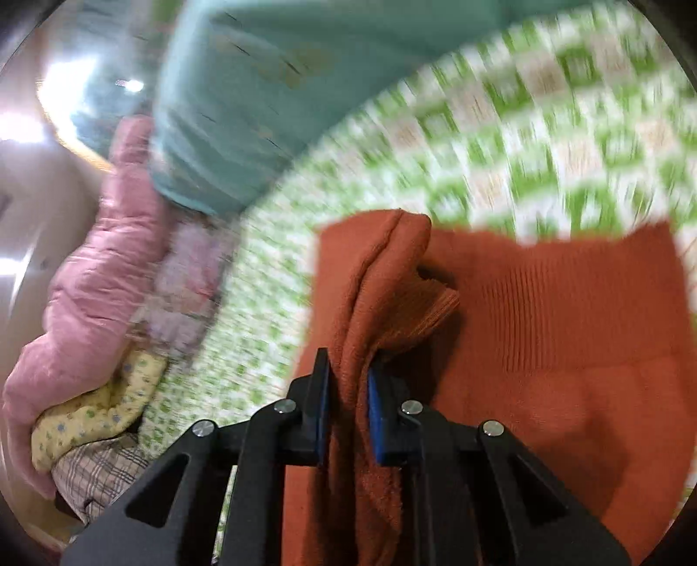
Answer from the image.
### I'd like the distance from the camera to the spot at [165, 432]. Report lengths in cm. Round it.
Close to 52 centimeters.

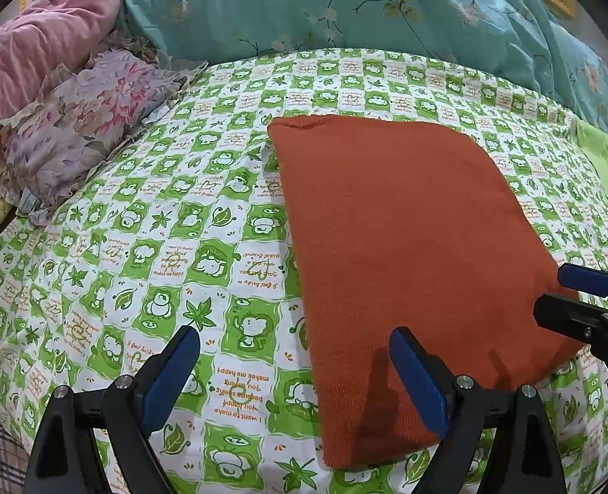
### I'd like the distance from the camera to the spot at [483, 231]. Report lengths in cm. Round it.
Close to 17 centimeters.

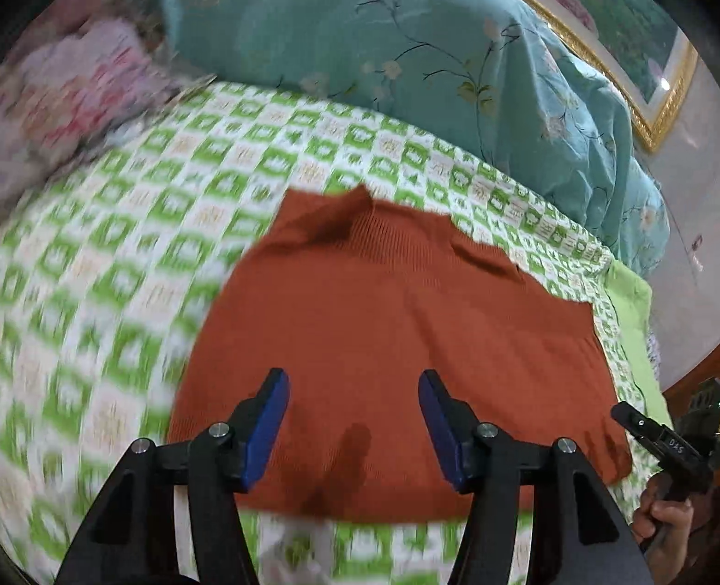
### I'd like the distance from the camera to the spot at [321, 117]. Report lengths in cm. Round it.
Close to 33 centimeters.

